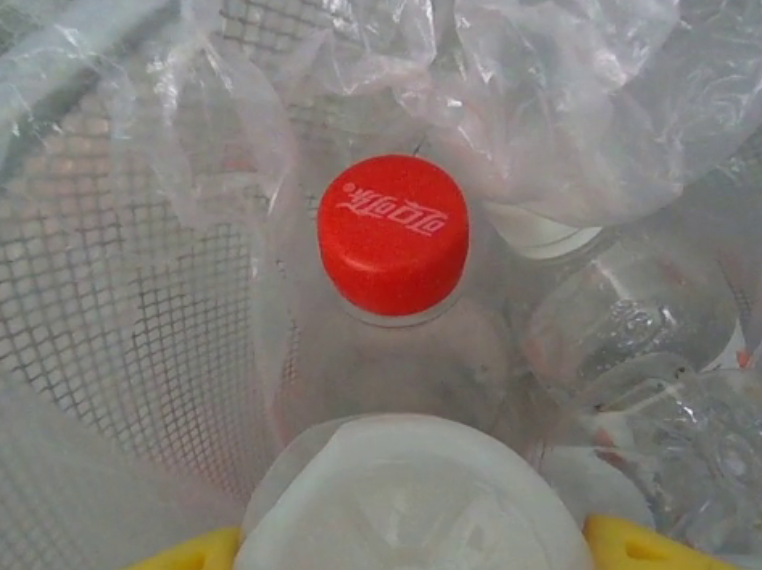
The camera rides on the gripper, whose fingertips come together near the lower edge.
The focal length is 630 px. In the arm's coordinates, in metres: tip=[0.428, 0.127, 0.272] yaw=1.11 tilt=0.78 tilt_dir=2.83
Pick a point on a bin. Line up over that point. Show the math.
Bin: pixel (63, 358)
Going straight down, the gripper lands at: (410, 564)
Offset right in the picture ≈ -0.062 m
Offset up in the picture ≈ 0.034 m
Picture right, in the arm's axes = (cos(yaw), sin(yaw)) = (cos(1.11), sin(1.11)) = (0.445, 0.896)
Picture up, in the arm's axes = (-sin(yaw), cos(yaw)) = (-0.896, 0.445)
Move = offset right * picture right + offset up * picture up = -0.062 * (0.445, 0.896) + 0.034 * (-0.896, 0.445) = (-0.058, -0.040) m
Target = tip + move = (0.428, 0.127) + (-0.058, -0.040) = (0.370, 0.087) m
Distance to move = sqrt((-0.058)^2 + (-0.040)^2) = 0.070 m
Lined up to begin with (within 0.02 m)? 0.070 >= 0.02, so no
